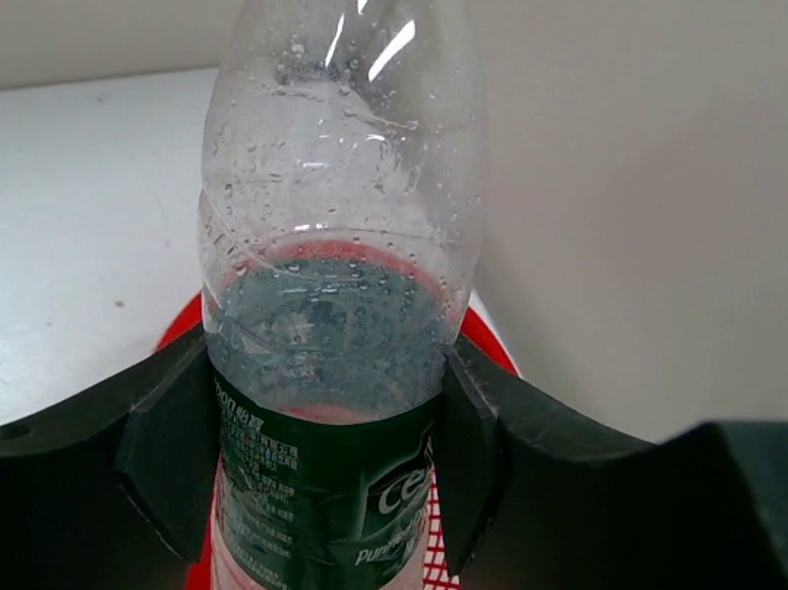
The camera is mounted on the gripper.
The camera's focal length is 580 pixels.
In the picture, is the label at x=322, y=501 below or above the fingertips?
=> Below
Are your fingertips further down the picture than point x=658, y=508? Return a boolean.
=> False
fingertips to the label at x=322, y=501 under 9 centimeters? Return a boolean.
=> True
